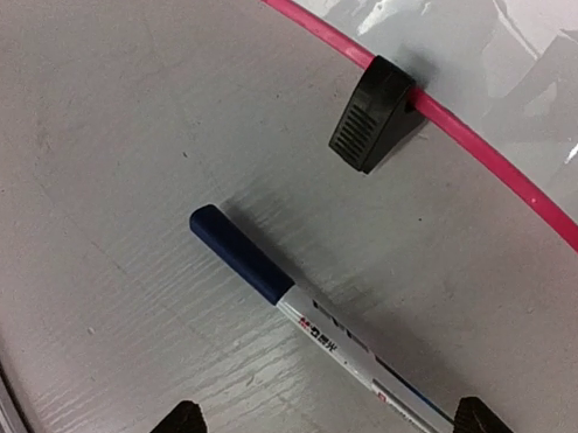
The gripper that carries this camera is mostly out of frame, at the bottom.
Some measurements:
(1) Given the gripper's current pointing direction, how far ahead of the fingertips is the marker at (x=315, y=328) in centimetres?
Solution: The marker at (x=315, y=328): 3.8 cm.
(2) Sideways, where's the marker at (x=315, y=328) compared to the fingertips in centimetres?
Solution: 0.7 cm to the left.
